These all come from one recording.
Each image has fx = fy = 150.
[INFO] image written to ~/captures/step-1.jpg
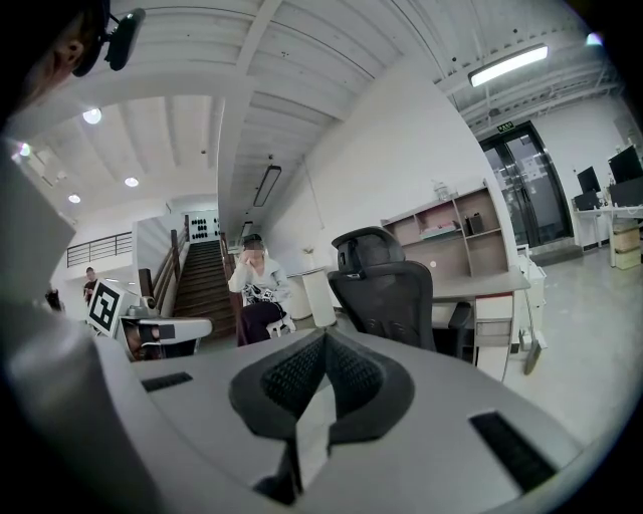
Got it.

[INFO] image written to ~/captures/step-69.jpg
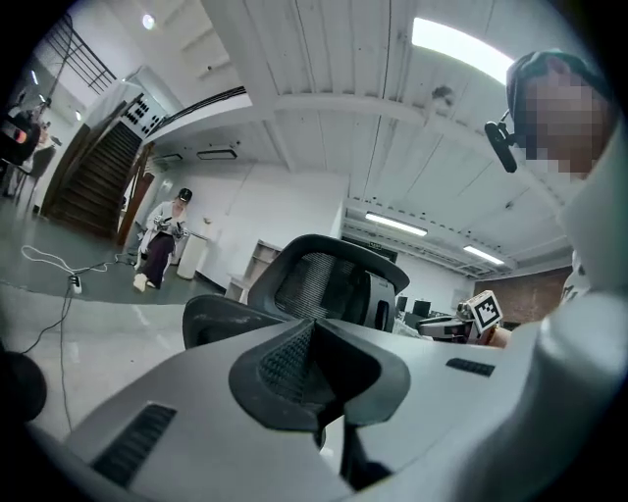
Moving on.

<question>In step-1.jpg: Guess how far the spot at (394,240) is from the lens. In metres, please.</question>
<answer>0.50 m.</answer>
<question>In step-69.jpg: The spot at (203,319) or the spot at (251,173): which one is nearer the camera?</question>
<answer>The spot at (203,319).</answer>
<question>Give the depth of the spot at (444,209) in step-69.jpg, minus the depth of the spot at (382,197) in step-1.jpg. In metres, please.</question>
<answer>0.63 m.</answer>
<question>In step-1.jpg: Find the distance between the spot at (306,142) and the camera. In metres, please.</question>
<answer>2.09 m.</answer>
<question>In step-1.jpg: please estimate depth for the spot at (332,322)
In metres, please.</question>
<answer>2.08 m.</answer>
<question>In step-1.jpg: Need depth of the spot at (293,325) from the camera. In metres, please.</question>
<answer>1.51 m.</answer>
